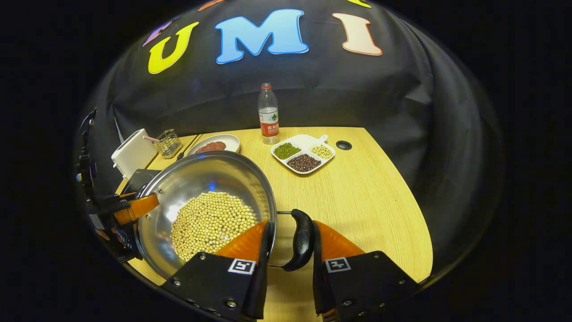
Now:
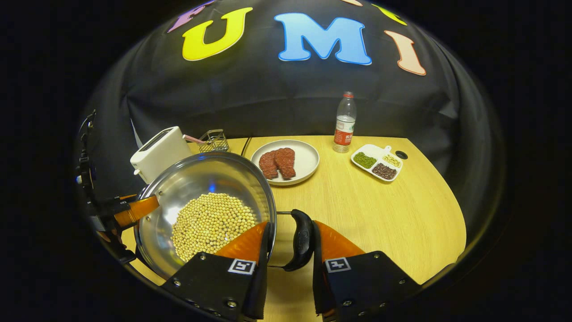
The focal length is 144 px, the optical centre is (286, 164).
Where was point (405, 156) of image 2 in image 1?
[349, 147]
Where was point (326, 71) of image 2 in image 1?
[262, 66]
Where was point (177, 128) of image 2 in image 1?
[143, 130]
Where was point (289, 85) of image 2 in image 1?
[225, 85]
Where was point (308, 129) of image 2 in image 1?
[247, 123]
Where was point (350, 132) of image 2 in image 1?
[272, 123]
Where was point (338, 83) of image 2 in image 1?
[274, 76]
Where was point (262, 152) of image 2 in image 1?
[199, 146]
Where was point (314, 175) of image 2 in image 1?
hidden
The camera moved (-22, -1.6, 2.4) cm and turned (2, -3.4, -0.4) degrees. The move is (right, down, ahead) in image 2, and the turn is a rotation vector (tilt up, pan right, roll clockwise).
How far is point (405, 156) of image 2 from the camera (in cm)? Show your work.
In image 1: (349, 147)
Lens distortion: too large to triangulate
Estimated depth ≈ 41.0 cm
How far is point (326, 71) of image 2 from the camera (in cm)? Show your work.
In image 1: (262, 66)
Lens distortion: too large to triangulate
Estimated depth ≈ 39.9 cm
